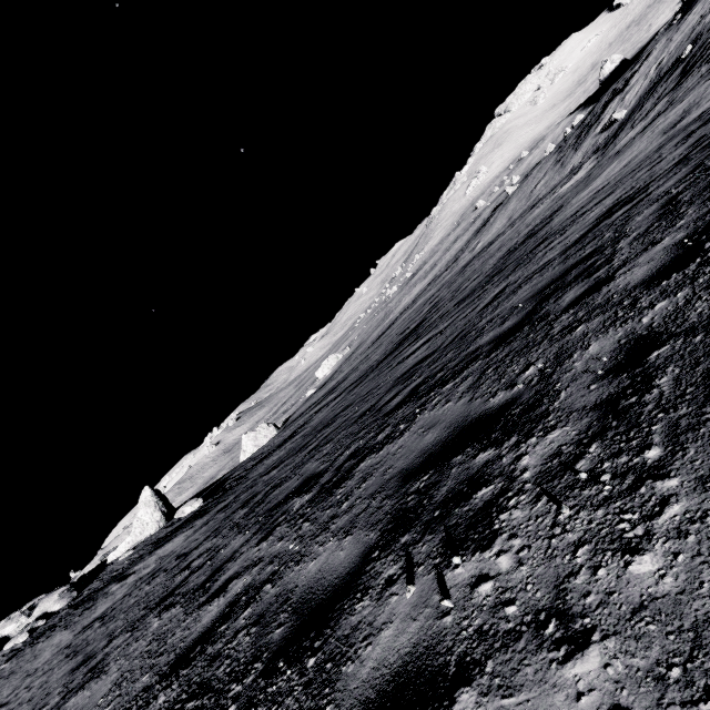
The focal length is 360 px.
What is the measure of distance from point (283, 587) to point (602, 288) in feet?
14.2

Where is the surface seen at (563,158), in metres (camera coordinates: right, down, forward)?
(18.37, -17.39, 31.36)

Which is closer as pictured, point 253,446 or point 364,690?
point 364,690

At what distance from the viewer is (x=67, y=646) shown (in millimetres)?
9625

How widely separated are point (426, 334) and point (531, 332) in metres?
8.85

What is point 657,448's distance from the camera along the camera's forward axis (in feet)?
5.10

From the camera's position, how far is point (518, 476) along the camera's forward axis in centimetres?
210

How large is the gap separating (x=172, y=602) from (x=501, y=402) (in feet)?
21.2

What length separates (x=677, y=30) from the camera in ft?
81.7

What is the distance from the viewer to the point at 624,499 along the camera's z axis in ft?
4.81

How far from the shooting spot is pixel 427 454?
3.38 m

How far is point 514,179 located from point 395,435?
7107 cm

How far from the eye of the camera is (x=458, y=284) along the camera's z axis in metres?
21.4

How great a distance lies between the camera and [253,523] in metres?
6.73

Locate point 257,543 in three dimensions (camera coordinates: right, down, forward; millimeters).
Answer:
(-1431, 2773, 5234)

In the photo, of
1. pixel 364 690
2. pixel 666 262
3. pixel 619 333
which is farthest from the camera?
pixel 666 262

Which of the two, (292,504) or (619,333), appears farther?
(292,504)

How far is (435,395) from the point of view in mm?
4945

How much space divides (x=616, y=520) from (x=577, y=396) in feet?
3.60

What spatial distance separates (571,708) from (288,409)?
73042mm

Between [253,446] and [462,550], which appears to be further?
[253,446]

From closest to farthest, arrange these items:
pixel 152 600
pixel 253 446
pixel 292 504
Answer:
pixel 292 504, pixel 152 600, pixel 253 446

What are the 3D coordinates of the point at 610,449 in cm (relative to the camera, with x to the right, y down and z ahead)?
(126, 47, 175)
